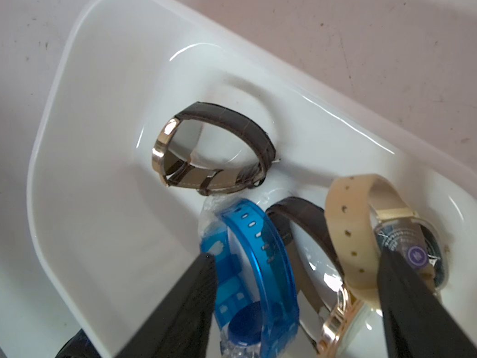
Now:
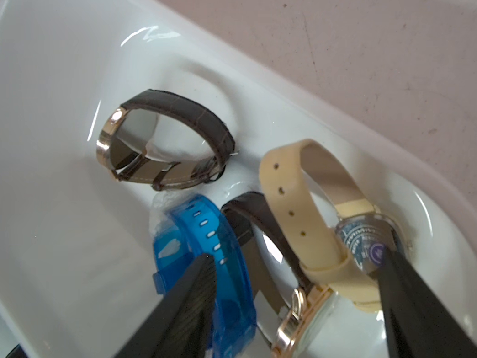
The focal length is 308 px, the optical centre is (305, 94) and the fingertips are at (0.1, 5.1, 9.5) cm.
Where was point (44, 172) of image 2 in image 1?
[99, 177]
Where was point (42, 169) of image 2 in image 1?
[97, 174]
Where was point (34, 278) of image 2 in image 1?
[95, 273]
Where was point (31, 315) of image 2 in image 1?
[94, 306]
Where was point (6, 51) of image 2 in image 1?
[74, 68]
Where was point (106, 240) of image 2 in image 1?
[155, 241]
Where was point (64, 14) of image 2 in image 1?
[123, 34]
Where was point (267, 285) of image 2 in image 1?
[306, 286]
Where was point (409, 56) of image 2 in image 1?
[441, 70]
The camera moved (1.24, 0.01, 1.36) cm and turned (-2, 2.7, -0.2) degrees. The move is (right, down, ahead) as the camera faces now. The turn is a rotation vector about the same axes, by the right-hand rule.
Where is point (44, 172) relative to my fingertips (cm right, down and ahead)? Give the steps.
Same point in image 1: (99, 177)
Lens distortion: small
Without the rotation = (99, 177) rotated by (2, -2.7, 0.2) degrees = (79, 167)
Parallax in x = 79 − 44 = 35 px
Pixels from centre = 79 − 305 = -226 px
Depth = (focal length × move right − pixels from centre × move ahead) / parallax = (308 × 1.24 − (-226) × 1.36) / 35 = (381.92 − (-307.36)) / 35 = 689.28 / 35 = 19.7 cm
Right of the camera ≈ -16.8 cm
Down from the camera ≈ 4.7 cm
From the fingertips = (right, down, depth) − fingertips = (-16.8, 4.7, 19.7) − (0.1, 5.1, 9.5) = (-16.9, -0.4, 10.2) cm
Between the fingers? no
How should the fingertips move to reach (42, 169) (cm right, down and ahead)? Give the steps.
Same point in image 1: (97, 174)
Lens distortion: small
Without the rotation = (97, 174) rotated by (2, -2.7, 0.2) degrees = (77, 164)
Parallax in x = 77 − 42 = 35 px
Pixels from centre = 77 − 305 = -228 px
Depth = (focal length × move right − pixels from centre × move ahead) / parallax = (308 × 1.24 − (-228) × 1.36) / 35 = (381.92 − (-310.08)) / 35 = 692 / 35 = 19.8 cm
Right of the camera ≈ -16.9 cm
Down from the camera ≈ 4.5 cm
From the fingertips = (right, down, depth) − fingertips = (-16.9, 4.5, 19.8) − (0.1, 5.1, 9.5) = (-17.0, -0.6, 10.3) cm
Between the fingers? no
